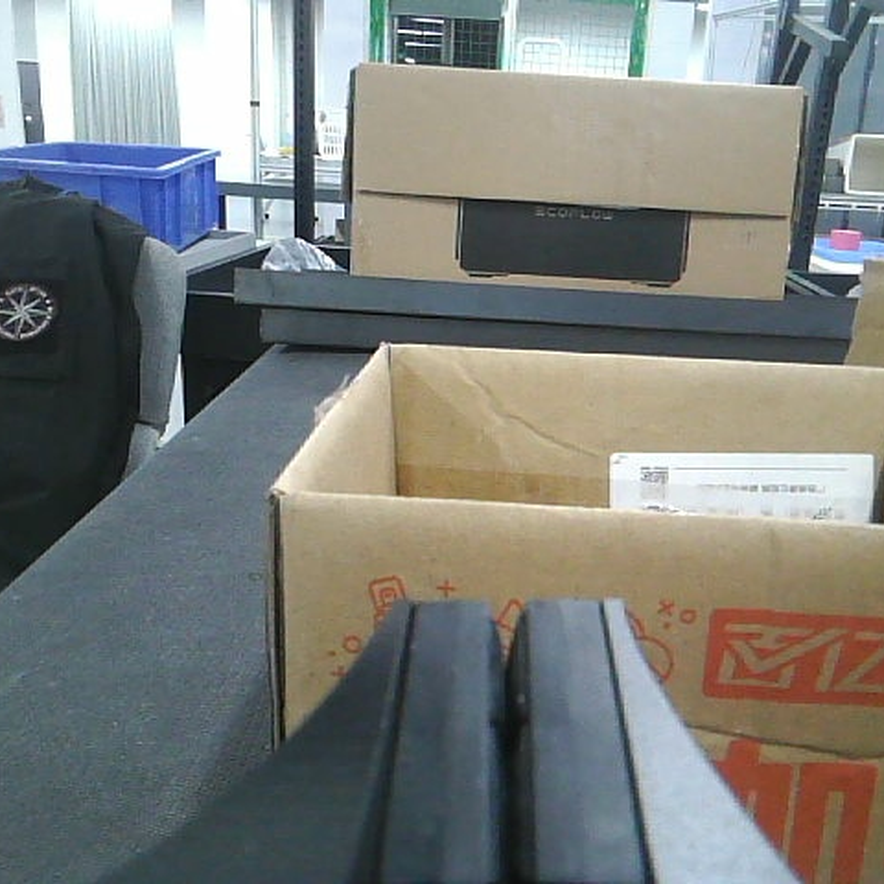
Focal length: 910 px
1. Could you tell me the width of the torn tan box at 496,175?
(1) 21 cm
(2) 14 cm
(3) 47 cm
(4) 32 cm
1
2. how long the torn tan box at 496,175 is?
(1) 11 cm
(2) 23 cm
(3) 47 cm
3
3. How far back from the lens is the torn tan box at 496,175?
(1) 95 cm
(2) 63 cm
1
